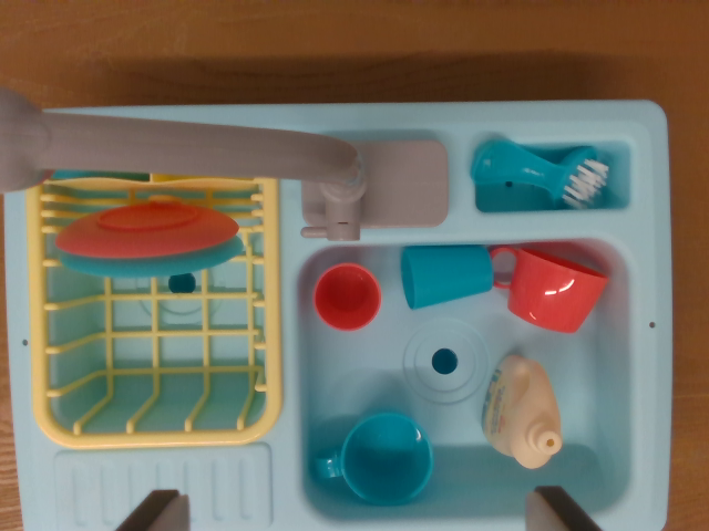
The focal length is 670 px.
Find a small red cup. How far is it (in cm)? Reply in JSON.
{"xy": [347, 298], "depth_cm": 46.0}
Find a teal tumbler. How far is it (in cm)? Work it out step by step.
Position in the image: (445, 277)
Opposite edges: (402, 279), (492, 266)
Span in pixels = √((492 − 402)² + (279 − 266)²) = 91 px
Physical span ≈ 5.8 cm
Depth = focal length × physical span / span in pixels = 670 × 5.8 / 91 = 42.7 cm
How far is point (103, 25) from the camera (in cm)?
48.9
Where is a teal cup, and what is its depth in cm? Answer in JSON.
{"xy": [384, 458], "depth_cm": 45.8}
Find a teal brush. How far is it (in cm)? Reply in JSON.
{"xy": [536, 175], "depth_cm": 40.7}
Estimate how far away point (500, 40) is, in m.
0.490
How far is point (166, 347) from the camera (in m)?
0.452
